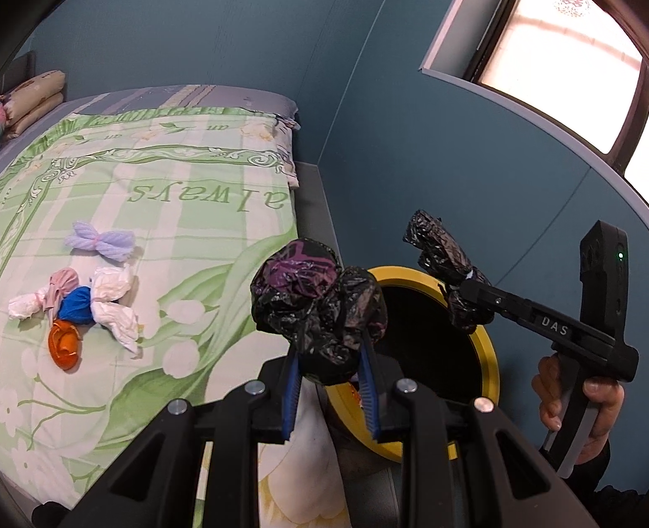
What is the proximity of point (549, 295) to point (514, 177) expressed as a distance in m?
0.231

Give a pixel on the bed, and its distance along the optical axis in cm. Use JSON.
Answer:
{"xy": [170, 192], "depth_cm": 42.7}

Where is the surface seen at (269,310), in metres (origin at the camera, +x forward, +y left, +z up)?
(0.116, 0.026, -0.022)

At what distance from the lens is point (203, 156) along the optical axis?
1.767ft

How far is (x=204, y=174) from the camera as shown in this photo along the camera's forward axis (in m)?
0.491

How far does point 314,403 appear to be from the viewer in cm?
27.5

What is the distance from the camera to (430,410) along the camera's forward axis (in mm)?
64

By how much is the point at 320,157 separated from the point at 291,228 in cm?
141.4

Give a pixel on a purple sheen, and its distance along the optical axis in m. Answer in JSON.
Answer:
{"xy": [300, 271], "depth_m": 0.118}

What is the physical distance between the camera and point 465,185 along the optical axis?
19.79 inches

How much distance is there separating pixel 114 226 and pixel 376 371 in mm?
478

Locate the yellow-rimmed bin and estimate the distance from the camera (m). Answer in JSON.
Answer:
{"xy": [489, 359], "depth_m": 0.308}

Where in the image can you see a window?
(579,62)

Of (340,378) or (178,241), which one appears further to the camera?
(178,241)

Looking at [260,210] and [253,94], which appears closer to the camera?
[260,210]

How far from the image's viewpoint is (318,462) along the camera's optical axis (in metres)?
0.230

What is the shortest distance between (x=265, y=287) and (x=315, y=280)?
0.026 m

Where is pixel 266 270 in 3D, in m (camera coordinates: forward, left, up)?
(0.125, 0.029, -0.003)

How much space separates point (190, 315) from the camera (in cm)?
29.1

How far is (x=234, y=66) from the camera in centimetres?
113.6

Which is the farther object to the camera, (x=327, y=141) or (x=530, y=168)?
(x=327, y=141)
